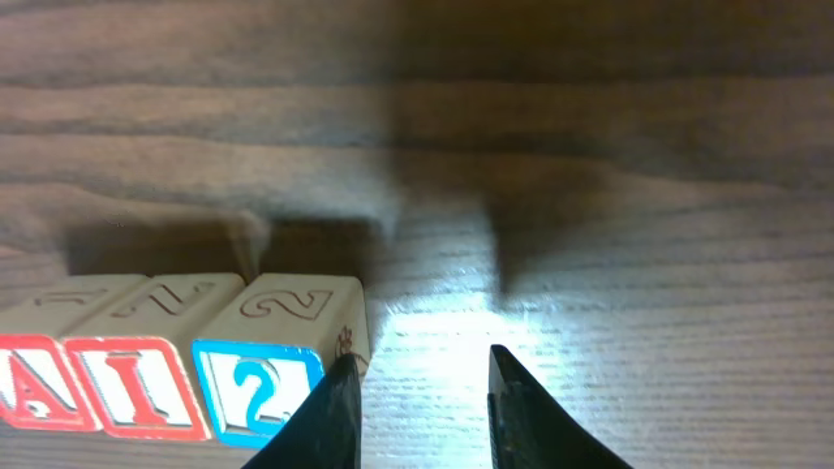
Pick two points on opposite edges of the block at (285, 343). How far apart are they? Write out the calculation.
Real size ~ 4.4 cm
Edges: (206, 402), (361, 288)
Size in pixels = sqrt((361 - 206)**2 + (402 - 288)**2) = 192 px
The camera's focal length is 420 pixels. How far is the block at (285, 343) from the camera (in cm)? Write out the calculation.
Depth = focal length * real size / size in pixels = 420 * 4.4 / 192 = 9.6 cm
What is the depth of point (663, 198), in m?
0.091
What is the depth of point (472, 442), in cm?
12.6
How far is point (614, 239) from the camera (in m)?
0.097
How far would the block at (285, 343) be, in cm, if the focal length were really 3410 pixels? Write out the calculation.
Depth = focal length * real size / size in pixels = 3410 * 4.4 / 192 = 78.1 cm
